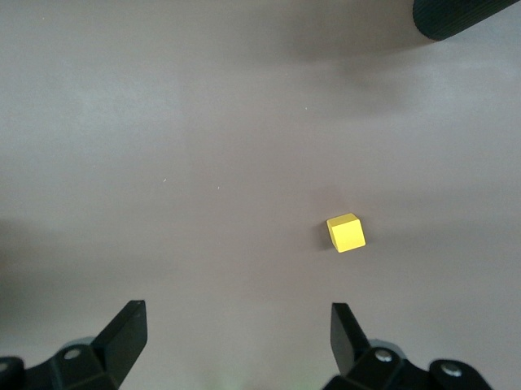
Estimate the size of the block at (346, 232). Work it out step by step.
True size ~ 6.5 cm
Edges: (341, 215), (351, 249)
Size in the image = sqrt((351 - 341)**2 + (249 - 215)**2) = 35 px
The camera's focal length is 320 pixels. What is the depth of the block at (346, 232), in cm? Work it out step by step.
Distance from the camera = focal length * true size / size in the image = 320 * 6.5 / 35 = 59.4 cm
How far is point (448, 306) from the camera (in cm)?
62.4
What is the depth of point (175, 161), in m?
0.57
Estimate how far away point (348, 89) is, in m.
0.55
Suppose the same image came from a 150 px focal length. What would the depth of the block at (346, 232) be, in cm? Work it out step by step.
Distance from the camera = focal length * true size / size in the image = 150 * 6.5 / 35 = 27.9 cm
